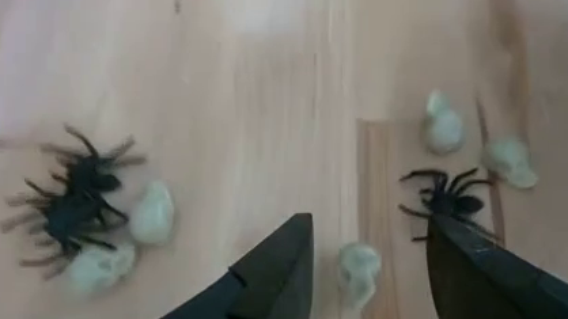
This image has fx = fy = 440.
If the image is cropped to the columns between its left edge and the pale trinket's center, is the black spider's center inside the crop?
No
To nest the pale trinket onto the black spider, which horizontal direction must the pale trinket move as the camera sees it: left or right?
Right
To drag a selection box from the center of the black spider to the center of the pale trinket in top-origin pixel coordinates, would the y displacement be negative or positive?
Positive
